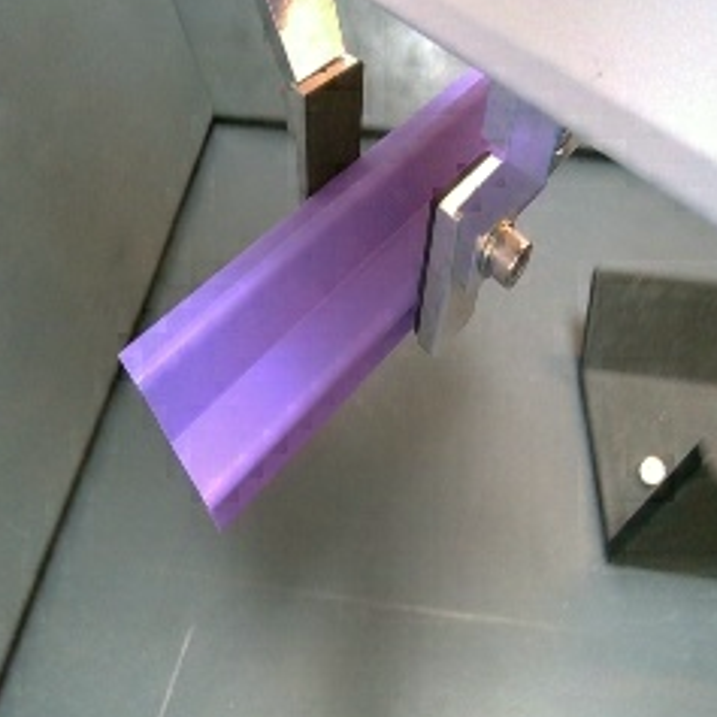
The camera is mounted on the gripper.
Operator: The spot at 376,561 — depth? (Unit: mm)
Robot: roughly 213 millimetres
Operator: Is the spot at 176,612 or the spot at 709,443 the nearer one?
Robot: the spot at 176,612
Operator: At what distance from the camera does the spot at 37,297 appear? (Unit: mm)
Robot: roughly 226 millimetres
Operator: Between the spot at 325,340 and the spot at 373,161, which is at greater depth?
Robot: the spot at 373,161
